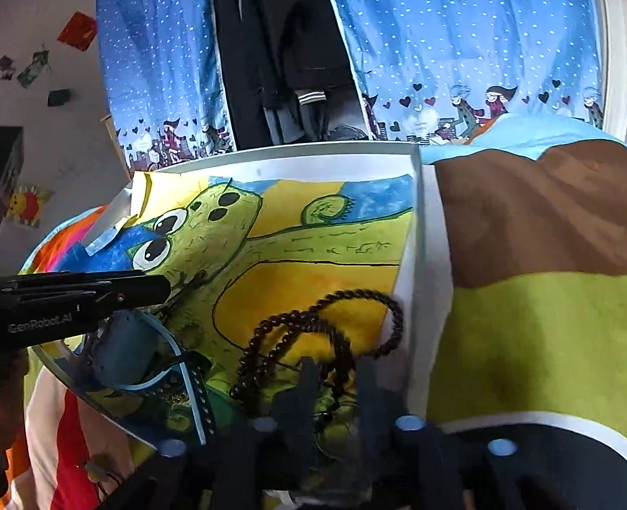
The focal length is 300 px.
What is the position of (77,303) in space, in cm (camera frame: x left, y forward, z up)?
(10.5, 10.2, -1.8)

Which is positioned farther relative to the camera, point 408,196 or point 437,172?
point 437,172

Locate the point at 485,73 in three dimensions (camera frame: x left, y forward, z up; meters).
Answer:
(-0.386, 0.526, 0.443)

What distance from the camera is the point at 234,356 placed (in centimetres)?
16.8

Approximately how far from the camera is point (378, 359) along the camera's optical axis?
0.470 feet

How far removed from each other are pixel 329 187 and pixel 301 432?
21.7cm

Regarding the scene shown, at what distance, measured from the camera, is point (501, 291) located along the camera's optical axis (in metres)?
0.15

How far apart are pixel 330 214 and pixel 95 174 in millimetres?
2402

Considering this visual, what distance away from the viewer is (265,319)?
18.2cm

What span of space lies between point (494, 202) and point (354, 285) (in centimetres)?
12.8

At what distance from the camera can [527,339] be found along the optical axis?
0.13m

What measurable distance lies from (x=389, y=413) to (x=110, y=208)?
0.38 metres

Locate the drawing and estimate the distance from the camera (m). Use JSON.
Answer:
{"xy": [291, 242], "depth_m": 0.224}

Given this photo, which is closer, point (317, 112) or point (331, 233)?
point (331, 233)

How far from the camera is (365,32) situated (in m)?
0.57

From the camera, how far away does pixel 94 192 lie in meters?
1.84

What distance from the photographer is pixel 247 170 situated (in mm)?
298

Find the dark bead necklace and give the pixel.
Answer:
(365,295)

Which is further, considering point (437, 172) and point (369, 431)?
point (437, 172)
